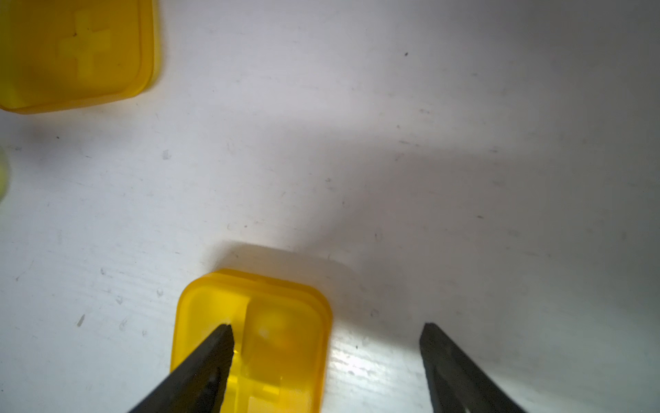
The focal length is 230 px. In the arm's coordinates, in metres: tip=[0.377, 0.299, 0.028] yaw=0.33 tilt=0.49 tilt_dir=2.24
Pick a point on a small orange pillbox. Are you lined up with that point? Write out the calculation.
Small orange pillbox: at (278, 343)
Where the gripper would land: (336, 315)
Gap right in the image ~ -0.022 m
Gap up in the image ~ -0.005 m
Image right, in the arm's axes = (cos(yaw), sin(yaw)) = (cos(0.33), sin(0.33)) = (0.946, 0.324)
Image up, in the arm's axes = (-sin(yaw), cos(yaw)) = (-0.324, 0.946)
Move = gap right * image right + gap up * image up = -0.022 * (0.946, 0.324) + (-0.005) * (-0.324, 0.946) = (-0.019, -0.012) m
Goal = tip + move = (0.377, 0.299) + (-0.019, -0.012) = (0.358, 0.287) m
Distance to move = sqrt((-0.019)**2 + (-0.012)**2) = 0.022 m
Lined up (within 0.02 m)? 0.022 >= 0.02, so no
